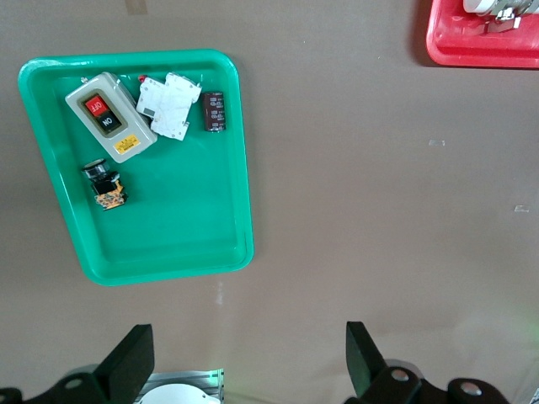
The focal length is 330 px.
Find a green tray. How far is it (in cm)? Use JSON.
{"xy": [184, 225], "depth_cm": 51.9}
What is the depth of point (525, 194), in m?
0.598
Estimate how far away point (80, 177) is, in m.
0.461
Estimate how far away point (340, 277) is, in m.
0.613
